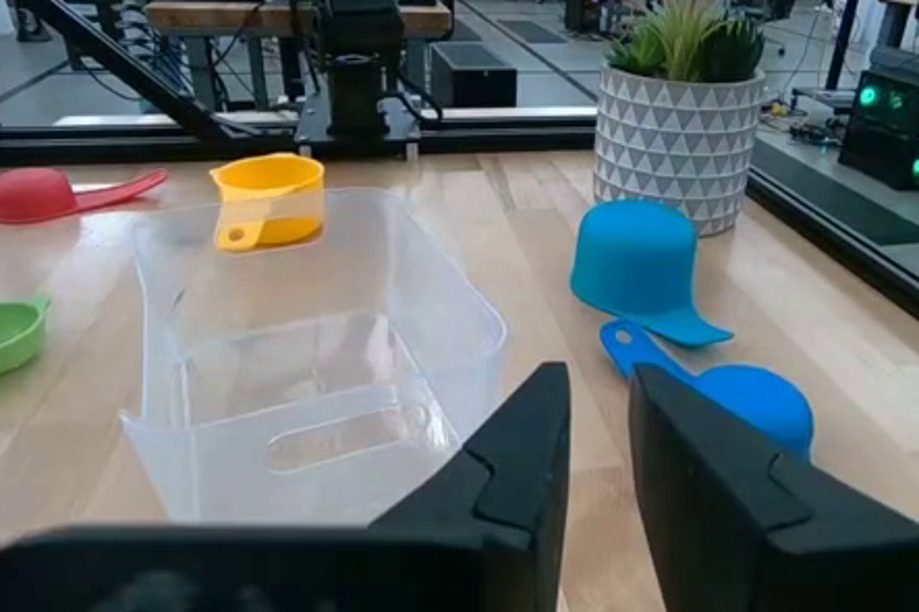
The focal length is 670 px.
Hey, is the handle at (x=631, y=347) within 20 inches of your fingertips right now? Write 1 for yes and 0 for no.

1

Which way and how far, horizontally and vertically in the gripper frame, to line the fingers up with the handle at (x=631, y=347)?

right: 1.8 inches, then down: 4.3 inches

